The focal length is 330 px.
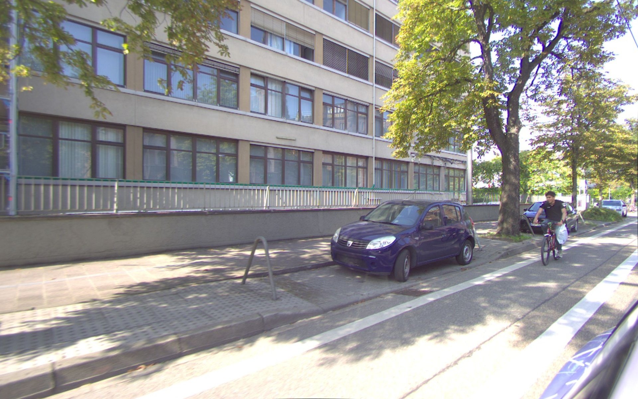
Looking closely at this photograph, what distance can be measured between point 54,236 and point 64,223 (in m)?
0.28

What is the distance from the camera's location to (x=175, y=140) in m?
17.4

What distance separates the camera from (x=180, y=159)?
17515 millimetres

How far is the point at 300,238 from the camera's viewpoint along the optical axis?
34.6 feet

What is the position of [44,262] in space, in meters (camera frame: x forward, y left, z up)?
(6.49, 5.31, -1.25)

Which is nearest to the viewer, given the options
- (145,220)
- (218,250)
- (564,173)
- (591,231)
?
(145,220)

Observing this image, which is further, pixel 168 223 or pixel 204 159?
pixel 204 159

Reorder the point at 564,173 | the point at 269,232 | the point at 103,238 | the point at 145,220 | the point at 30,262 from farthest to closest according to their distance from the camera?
1. the point at 564,173
2. the point at 269,232
3. the point at 145,220
4. the point at 103,238
5. the point at 30,262

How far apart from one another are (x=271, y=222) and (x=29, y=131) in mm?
11523

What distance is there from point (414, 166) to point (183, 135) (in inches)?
835

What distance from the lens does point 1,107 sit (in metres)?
10.6

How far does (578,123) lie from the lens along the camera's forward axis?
683 inches

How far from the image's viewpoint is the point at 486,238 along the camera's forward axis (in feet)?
36.8

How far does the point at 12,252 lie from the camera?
20.3 ft

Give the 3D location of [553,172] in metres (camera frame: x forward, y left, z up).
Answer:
(42.10, -30.43, 2.85)

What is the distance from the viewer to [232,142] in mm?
19394

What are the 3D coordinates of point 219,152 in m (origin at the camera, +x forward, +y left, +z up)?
(18.62, 5.36, 2.34)

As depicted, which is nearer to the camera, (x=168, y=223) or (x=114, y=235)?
(x=114, y=235)

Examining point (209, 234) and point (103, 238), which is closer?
point (103, 238)

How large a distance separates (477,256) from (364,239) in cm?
423

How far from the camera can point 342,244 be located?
6651 mm

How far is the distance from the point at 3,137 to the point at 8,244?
5.01m

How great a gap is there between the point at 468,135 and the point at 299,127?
10725 mm
